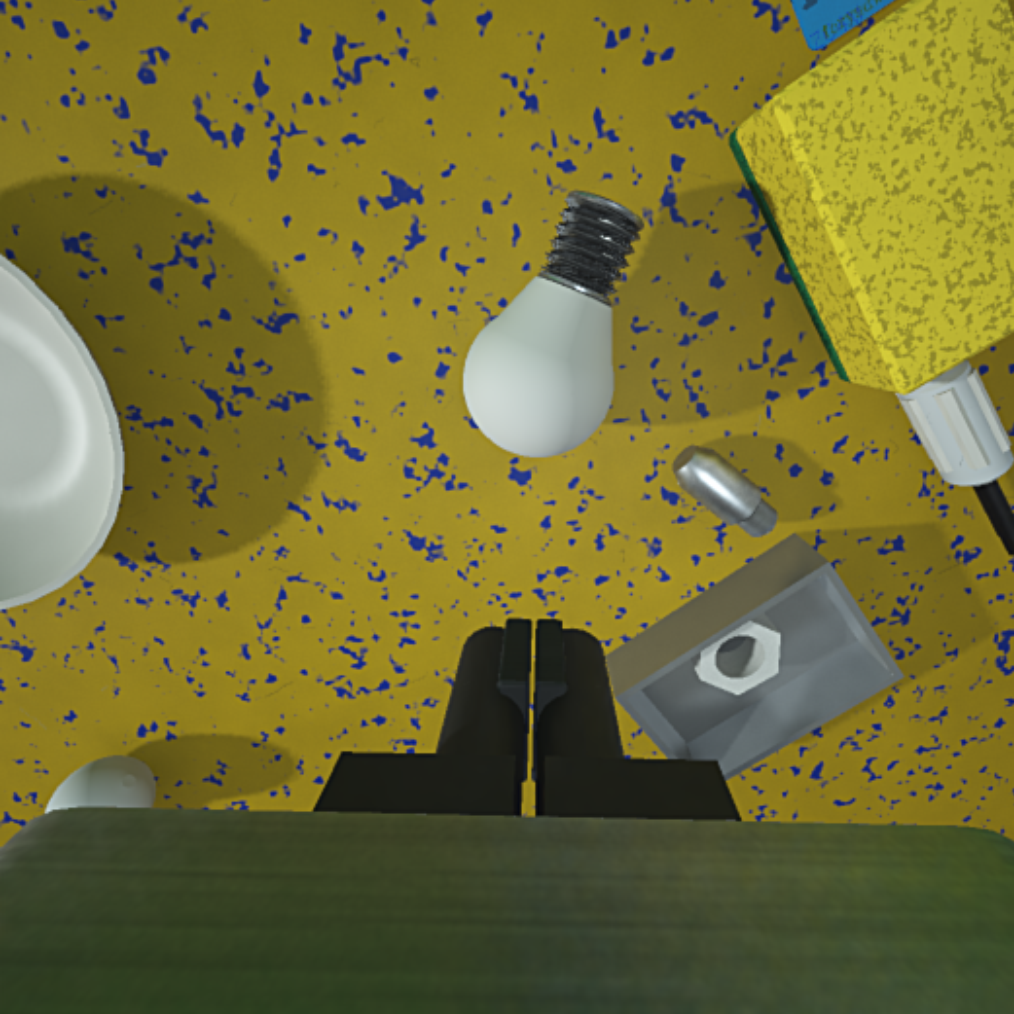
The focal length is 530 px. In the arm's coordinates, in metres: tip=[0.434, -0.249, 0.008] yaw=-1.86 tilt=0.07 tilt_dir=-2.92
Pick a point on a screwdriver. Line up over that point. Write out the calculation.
Screwdriver: at (968, 442)
Spot straight below the gripper: (529, 492)
Gap right in the picture ≈ 0.154 m
Gap up in the picture ≈ 0.031 m
Picture right, in the arm's axes = (cos(yaw), sin(yaw)) = (cos(-1.86), sin(-1.86)) = (-0.285, -0.958)
Picture up, in the arm's axes = (-sin(yaw), cos(yaw)) = (0.958, -0.285)
Move = gap right × picture right + gap up × picture up = 0.154 × (-0.285, -0.958) + 0.031 × (0.958, -0.285) = (-0.014, -0.156) m
Goal = tip + move = (0.434, -0.249) + (-0.014, -0.156) = (0.420, -0.405) m
Distance to move = √((-0.014)² + (-0.156)²) = 0.157 m
Lined up before moving (within 0.02 m)? 0.157 ≥ 0.02, so no
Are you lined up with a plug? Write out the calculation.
Plug: at (724, 491)
Spot straight below the gripper: (529, 492)
Gap right in the picture ≈ 0.071 m
Gap up in the picture ≈ 0.009 m
Picture right, in the arm's axes = (cos(yaw), sin(yaw)) = (cos(-1.86), sin(-1.86)) = (-0.285, -0.958)
Picture up, in the arm's axes = (-sin(yaw), cos(yaw)) = (0.958, -0.285)
Move = gap right × picture right + gap up × picture up = 0.071 × (-0.285, -0.958) + 0.009 × (0.958, -0.285) = (-0.012, -0.071) m
Goal = tip + move = (0.434, -0.249) + (-0.012, -0.071) = (0.422, -0.320) m
Distance to move = √((-0.012)² + (-0.071)²) = 0.072 m
Lined up (within 0.02 m)? 0.072 ≥ 0.02, so no
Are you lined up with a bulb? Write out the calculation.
Bulb: at (555, 337)
Spot straight below the gripper: (529, 492)
Gap right in the picture ≈ 0.005 m
Gap up in the picture ≈ 0.063 m
Picture right, in the arm's axes = (cos(yaw), sin(yaw)) = (cos(-1.86), sin(-1.86)) = (-0.285, -0.958)
Picture up, in the arm's axes = (-sin(yaw), cos(yaw)) = (0.958, -0.285)
Move = gap right × picture right + gap up × picture up = 0.005 × (-0.285, -0.958) + 0.063 × (0.958, -0.285) = (0.059, -0.023) m
Goal = tip + move = (0.434, -0.249) + (0.059, -0.023) = (0.493, -0.272) m
Distance to move = √(0.059² + (-0.023)²) = 0.063 m
Lined up (within 0.02 m)? 0.063 ≥ 0.02, so no
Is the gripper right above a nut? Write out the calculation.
Nut: at (742, 658)
Spot straight below the gripper: (529, 492)
Gap right in the picture ≈ 0.093 m
Gap up in the picture ≈ -0.069 m
Picture right, in the arm's axes = (cos(yaw), sin(yaw)) = (cos(-1.86), sin(-1.86)) = (-0.285, -0.958)
Picture up, in the arm's axes = (-sin(yaw), cos(yaw)) = (0.958, -0.285)
Move = gap right × picture right + gap up × picture up = 0.093 × (-0.285, -0.958) + (-0.069) × (0.958, -0.285) = (-0.093, -0.069) m
Goal = tip + move = (0.434, -0.249) + (-0.093, -0.069) = (0.341, -0.318) m
Distance to move = √((-0.093)² + (-0.069)²) = 0.116 m
Lined up (within 0.02 m)? 0.116 ≥ 0.02, so no
